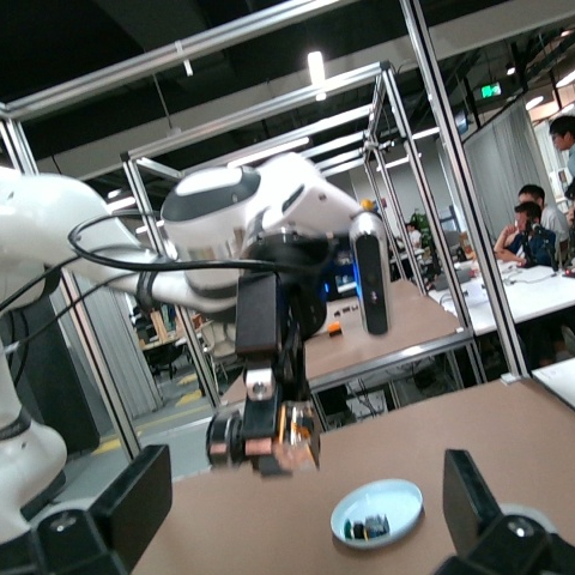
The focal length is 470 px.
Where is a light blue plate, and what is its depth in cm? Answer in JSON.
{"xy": [391, 497], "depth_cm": 91.7}
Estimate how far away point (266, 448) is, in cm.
32.2
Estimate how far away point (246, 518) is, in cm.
103.9
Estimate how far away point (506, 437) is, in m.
1.029
